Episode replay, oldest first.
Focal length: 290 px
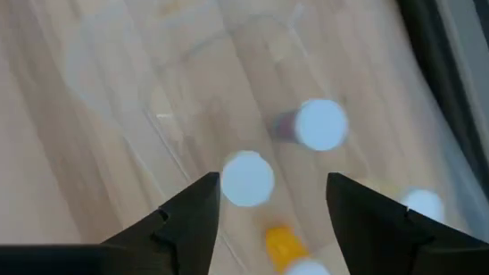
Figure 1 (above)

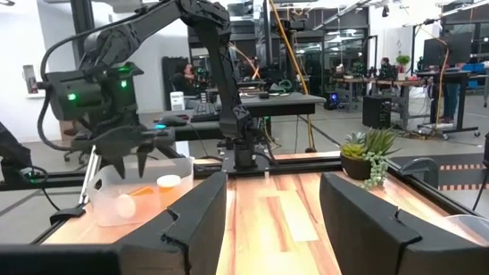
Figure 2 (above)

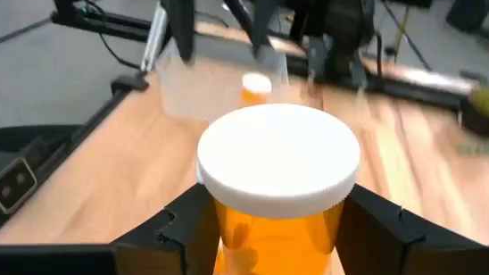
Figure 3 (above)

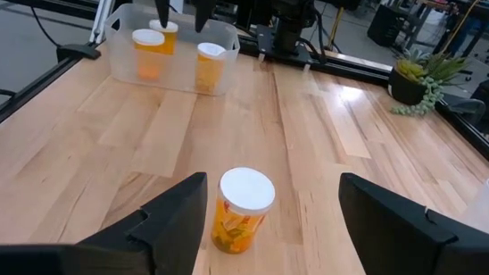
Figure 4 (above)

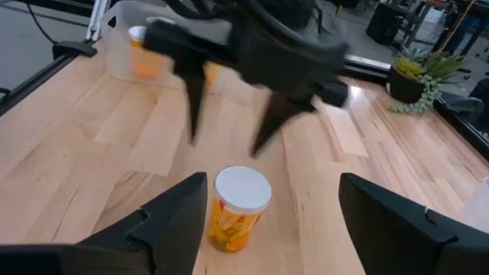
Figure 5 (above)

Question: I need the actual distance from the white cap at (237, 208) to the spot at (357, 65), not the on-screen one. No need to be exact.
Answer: 0.61 m.

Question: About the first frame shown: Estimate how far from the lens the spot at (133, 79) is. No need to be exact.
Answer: 0.20 m.

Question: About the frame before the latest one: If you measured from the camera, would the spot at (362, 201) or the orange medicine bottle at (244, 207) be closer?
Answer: The spot at (362, 201).

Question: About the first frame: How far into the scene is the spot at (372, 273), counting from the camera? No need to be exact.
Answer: 0.08 m.

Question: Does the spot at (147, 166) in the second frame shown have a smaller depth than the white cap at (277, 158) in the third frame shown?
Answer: No.

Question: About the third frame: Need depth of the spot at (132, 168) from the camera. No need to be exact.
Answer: 0.38 m.

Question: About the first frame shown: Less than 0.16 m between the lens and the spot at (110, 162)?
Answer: No.

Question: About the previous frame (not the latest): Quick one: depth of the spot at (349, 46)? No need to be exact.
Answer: 3.86 m.

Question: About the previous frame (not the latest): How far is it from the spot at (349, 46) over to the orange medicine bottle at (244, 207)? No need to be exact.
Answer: 4.10 m.

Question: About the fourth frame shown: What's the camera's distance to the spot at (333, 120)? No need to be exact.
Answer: 0.50 m.

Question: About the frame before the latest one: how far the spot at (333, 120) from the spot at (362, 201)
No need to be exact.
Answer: 0.43 m.

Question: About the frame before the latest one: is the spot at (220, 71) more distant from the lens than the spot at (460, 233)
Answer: Yes.

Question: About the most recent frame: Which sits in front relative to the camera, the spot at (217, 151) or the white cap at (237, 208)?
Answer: The white cap at (237, 208).

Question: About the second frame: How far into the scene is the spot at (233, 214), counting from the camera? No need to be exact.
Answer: 0.56 m.

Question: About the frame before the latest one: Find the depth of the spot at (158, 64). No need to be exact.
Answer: 0.43 m.

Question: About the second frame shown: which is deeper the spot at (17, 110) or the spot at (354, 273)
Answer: The spot at (17, 110).

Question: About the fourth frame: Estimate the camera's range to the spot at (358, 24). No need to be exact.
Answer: 5.05 m.

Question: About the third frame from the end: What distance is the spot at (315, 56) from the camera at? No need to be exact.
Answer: 0.64 m.

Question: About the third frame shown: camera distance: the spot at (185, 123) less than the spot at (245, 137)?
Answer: No.

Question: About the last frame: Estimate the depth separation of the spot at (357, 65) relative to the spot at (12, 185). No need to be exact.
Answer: 0.44 m.

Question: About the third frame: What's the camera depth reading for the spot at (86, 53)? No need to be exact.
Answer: 2.17 m.

